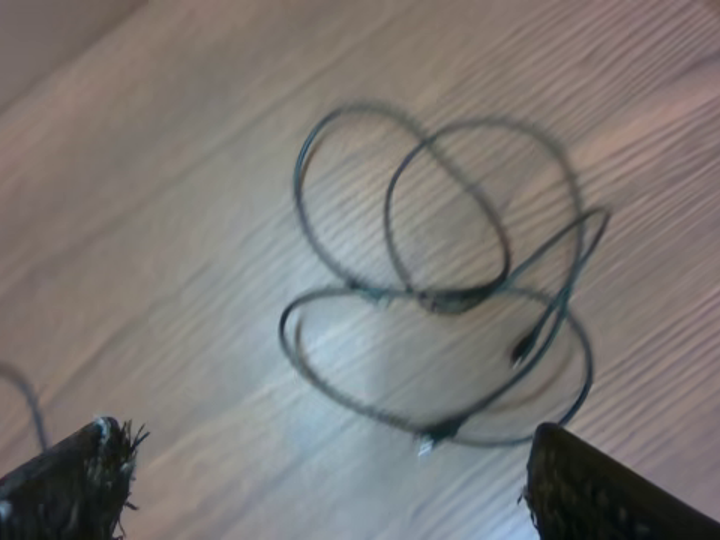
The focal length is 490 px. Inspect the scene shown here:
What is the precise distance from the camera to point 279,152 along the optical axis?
1.488 ft

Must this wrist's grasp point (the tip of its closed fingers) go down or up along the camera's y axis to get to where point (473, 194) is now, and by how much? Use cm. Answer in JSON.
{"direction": "up", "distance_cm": 10.2}

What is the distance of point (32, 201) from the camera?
18.15 inches

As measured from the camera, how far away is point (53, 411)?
0.44 meters

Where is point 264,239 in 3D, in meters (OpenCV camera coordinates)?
(-0.089, -0.028, 0.447)

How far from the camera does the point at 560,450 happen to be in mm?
82

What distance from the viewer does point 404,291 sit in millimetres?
437

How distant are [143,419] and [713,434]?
0.49 metres

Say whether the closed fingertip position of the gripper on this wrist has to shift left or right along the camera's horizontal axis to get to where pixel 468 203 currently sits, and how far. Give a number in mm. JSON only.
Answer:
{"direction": "right", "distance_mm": 102}

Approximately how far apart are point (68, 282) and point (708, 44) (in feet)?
2.06

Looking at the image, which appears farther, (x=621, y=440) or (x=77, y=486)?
(x=621, y=440)

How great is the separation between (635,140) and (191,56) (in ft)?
1.38

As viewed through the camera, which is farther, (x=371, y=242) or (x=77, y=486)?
(x=371, y=242)

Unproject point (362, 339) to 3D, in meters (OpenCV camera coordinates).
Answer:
(0.001, 0.062, 0.435)

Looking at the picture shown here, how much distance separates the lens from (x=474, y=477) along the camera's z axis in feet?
1.38

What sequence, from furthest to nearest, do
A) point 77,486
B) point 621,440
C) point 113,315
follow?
1. point 113,315
2. point 621,440
3. point 77,486

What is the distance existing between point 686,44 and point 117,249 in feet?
1.81

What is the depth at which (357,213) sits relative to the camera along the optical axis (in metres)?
0.45

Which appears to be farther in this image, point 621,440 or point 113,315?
point 113,315

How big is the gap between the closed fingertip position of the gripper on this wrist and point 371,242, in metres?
0.35

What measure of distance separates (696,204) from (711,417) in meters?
0.18

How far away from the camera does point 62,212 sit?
1.504 ft

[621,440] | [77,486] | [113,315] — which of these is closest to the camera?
[77,486]

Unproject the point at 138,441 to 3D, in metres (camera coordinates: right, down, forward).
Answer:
(-0.203, 0.158, 0.436)

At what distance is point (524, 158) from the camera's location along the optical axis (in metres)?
0.44

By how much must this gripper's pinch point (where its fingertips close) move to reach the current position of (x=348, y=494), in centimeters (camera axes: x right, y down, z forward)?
(-0.5, 16.1, 32.9)

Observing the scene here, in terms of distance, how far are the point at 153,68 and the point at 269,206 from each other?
18.5cm
